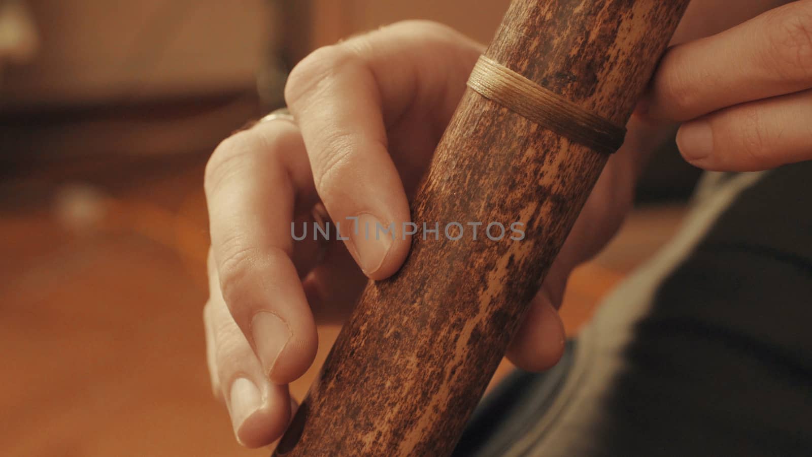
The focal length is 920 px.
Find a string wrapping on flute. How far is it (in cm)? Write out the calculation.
Position in the image: (544, 107)
Edges: (473, 71), (620, 144)
Size in the image = sqrt((620 - 473)^2 + (144 - 71)^2) = 164 px
Actual size ≈ 4.1 cm
Distance from the camera = focal length * actual size / size in the image = 920 * 4.1 / 164 = 23.0 cm
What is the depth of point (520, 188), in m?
0.231
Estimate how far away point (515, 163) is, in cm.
23.0
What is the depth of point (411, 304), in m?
0.239
